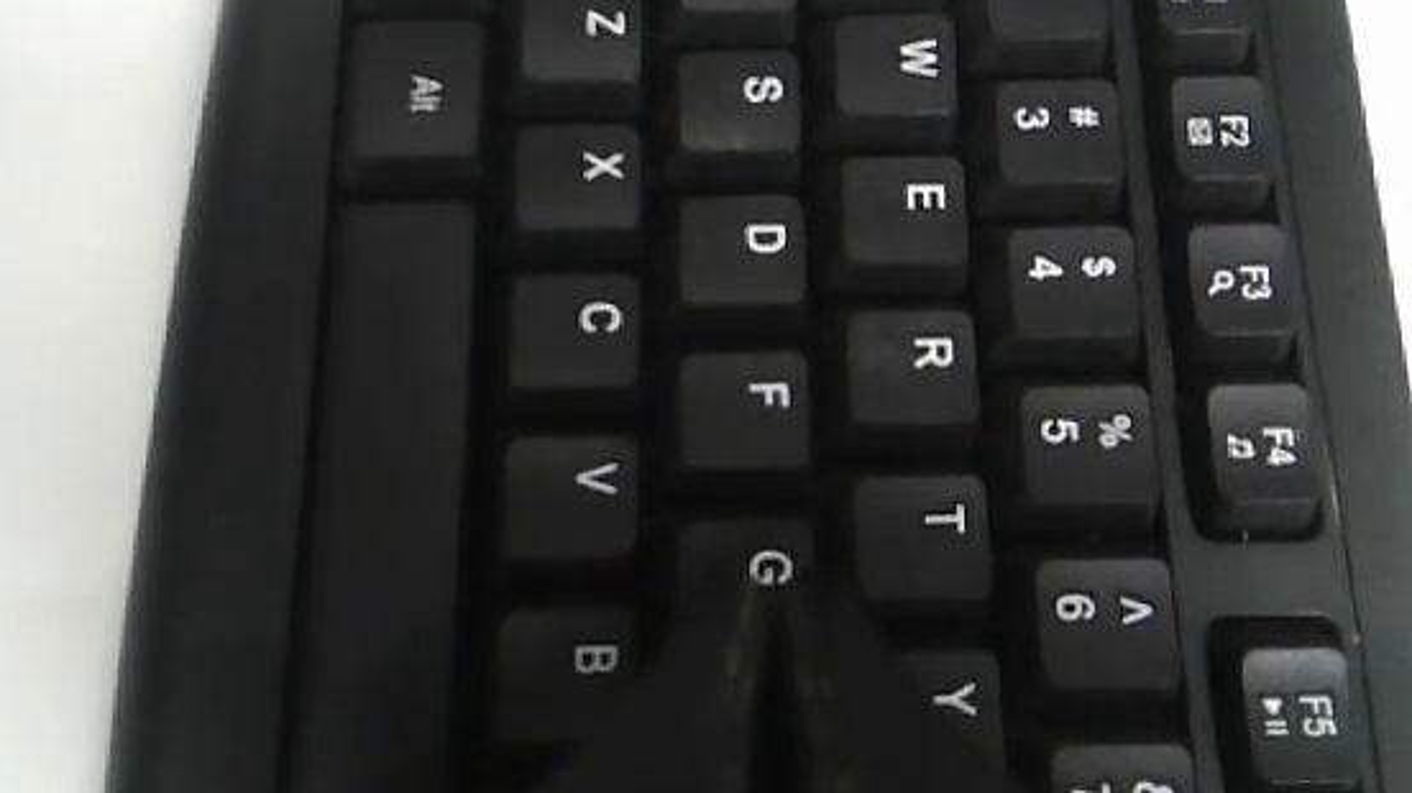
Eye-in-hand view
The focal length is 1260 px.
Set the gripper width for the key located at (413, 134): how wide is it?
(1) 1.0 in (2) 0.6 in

(2)

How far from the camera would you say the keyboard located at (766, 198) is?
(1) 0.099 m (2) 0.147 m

(2)

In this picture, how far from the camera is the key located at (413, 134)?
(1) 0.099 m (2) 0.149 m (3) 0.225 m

(2)

